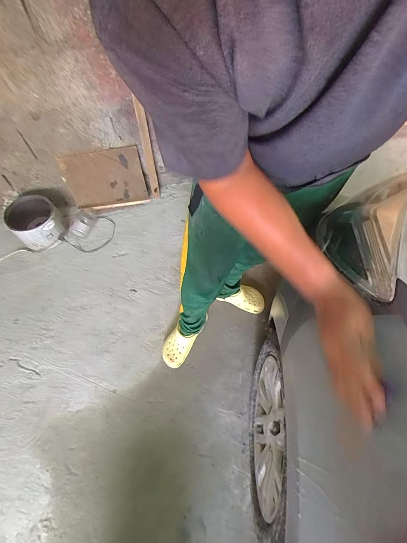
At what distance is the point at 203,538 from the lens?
2.850ft

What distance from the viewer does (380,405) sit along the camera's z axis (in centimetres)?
30.0

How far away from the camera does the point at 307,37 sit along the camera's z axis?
18.5 centimetres

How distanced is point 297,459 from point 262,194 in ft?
1.392

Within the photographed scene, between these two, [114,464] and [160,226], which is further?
[160,226]

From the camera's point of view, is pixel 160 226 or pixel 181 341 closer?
pixel 181 341

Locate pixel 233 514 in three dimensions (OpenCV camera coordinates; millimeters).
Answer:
(104, 851, 905)

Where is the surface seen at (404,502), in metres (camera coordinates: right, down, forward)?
(0.201, 0.231, 0.259)

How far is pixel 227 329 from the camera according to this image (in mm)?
1234

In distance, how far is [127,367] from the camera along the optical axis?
44.49 inches

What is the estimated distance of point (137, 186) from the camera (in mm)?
1530

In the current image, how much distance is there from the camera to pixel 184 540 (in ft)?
2.842

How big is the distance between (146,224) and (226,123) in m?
1.329

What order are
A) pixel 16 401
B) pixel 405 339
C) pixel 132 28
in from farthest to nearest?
1. pixel 16 401
2. pixel 405 339
3. pixel 132 28

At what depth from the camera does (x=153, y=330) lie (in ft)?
3.999

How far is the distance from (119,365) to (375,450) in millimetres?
1035

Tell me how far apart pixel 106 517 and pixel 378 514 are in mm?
987

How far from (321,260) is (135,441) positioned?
3.364ft

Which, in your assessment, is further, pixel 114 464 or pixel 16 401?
pixel 16 401

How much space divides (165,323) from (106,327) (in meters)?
0.276

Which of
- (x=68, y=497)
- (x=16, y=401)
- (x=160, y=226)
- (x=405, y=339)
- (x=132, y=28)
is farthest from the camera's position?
(x=160, y=226)

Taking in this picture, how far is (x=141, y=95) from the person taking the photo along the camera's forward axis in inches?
9.73

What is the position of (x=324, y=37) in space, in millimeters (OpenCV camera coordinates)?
(86, -166, 184)
